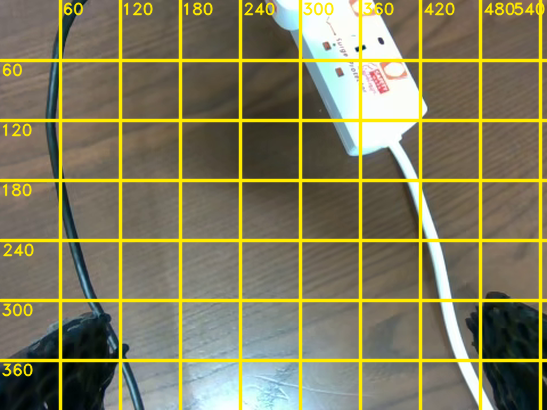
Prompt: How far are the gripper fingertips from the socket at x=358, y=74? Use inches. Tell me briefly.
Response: 8.6 inches from the fingertips.

